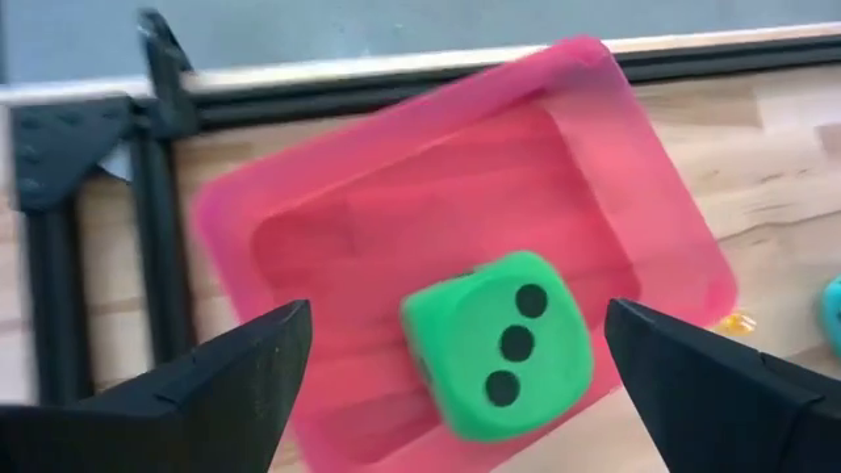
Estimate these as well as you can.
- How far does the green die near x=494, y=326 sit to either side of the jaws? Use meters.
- 0.023 m right.
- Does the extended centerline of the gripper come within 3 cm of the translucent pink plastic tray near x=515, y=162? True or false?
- False.
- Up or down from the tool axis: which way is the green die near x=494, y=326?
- Down.
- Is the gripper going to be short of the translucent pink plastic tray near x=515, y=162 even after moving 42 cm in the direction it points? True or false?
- False.
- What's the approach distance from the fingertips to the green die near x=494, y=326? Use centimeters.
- About 7.8 cm.
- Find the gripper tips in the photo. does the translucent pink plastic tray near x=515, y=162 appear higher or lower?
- Higher.
